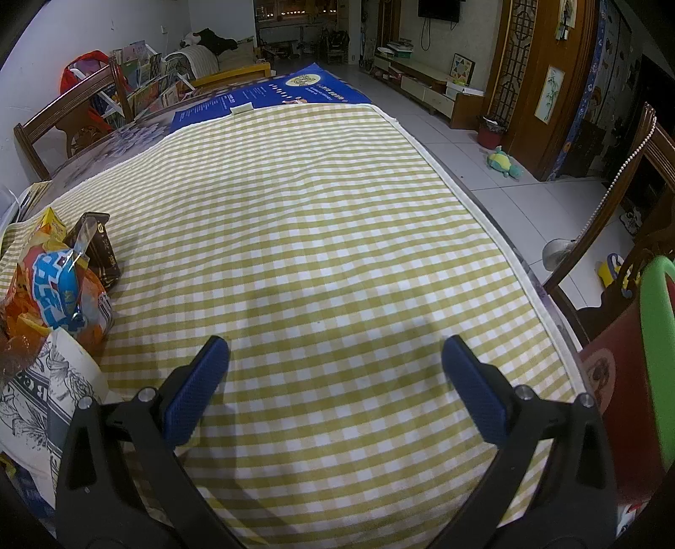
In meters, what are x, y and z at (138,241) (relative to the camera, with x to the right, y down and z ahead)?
(-0.145, -0.017, 0.151)

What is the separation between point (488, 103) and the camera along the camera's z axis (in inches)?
67.23

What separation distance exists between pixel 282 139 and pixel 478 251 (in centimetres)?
19.0

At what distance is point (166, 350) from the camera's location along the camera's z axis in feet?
0.353

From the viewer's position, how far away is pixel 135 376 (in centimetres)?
9.7

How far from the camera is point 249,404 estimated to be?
96 mm

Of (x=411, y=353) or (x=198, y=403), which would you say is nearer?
(x=198, y=403)

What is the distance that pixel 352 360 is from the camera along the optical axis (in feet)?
0.358

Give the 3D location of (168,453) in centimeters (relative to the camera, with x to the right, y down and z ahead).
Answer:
(-4.2, 4.7, 4.1)

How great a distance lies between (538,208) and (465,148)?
74.9cm

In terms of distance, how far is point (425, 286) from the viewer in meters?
0.131

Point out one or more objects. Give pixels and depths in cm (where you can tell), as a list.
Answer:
- dark box (97, 249)
- green-rimmed red container (641, 380)
- blue mat (270, 95): 29.6 cm

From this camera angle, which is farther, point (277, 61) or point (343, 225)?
point (277, 61)

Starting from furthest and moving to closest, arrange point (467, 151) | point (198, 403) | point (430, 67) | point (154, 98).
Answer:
point (430, 67) > point (467, 151) > point (154, 98) > point (198, 403)

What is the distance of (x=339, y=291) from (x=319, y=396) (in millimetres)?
52

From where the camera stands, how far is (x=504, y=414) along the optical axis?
0.055 meters

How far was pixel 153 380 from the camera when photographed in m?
0.097

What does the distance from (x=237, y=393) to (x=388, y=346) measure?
2.81 inches
